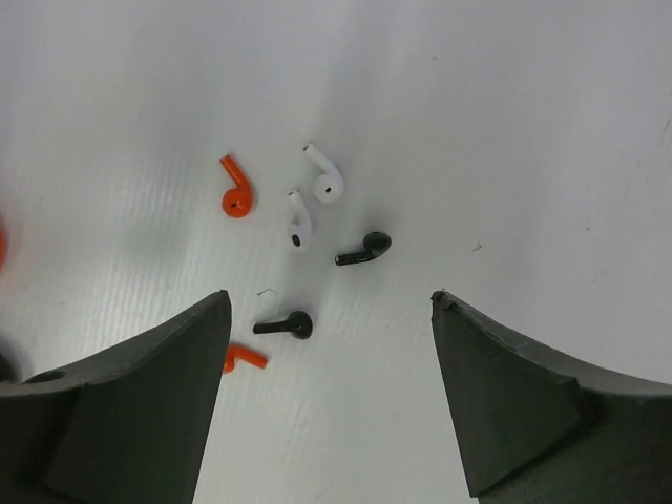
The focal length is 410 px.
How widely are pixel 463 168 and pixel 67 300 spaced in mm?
228

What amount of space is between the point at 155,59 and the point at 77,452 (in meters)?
0.20

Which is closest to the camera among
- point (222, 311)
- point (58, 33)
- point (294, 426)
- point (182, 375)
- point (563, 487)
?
point (563, 487)

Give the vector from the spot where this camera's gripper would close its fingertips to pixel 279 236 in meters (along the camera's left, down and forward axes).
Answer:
(0.029, -0.026, 0.075)

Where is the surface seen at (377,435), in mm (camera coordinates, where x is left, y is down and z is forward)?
(-25, 112, 250)

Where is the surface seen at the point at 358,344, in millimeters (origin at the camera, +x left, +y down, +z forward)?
(-13, 54, 240)

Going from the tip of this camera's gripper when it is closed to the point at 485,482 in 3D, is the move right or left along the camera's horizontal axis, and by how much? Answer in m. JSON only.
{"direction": "right", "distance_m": 0.038}

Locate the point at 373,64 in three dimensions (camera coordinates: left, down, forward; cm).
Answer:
(-2.0, -10.0, 21.7)

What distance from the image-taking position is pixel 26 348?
21.7cm

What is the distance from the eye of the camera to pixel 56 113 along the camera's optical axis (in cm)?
20.2

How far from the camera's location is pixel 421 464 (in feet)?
0.84

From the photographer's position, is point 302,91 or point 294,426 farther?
point 294,426

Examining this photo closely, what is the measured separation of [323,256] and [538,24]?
6.90 inches

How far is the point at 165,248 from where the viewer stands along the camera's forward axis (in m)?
0.22

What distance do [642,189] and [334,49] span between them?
20.2 centimetres

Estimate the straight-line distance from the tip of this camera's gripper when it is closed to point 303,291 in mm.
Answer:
83

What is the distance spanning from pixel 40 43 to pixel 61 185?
0.222 ft

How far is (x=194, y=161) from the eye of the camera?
21.3 cm

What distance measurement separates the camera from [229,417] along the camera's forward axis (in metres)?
0.24

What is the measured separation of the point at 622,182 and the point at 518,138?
7.3 cm

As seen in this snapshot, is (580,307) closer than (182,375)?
No

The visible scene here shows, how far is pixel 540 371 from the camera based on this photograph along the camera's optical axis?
0.08 meters

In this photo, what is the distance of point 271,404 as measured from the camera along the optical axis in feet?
0.78

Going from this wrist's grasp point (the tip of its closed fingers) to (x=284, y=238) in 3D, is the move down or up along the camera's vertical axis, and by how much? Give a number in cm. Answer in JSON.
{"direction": "up", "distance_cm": 2.5}

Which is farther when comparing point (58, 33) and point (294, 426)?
point (294, 426)

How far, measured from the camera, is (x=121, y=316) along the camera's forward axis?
0.22m

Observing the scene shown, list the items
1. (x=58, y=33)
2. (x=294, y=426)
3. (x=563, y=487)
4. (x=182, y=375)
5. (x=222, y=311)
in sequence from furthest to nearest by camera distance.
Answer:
(x=294, y=426), (x=58, y=33), (x=222, y=311), (x=182, y=375), (x=563, y=487)
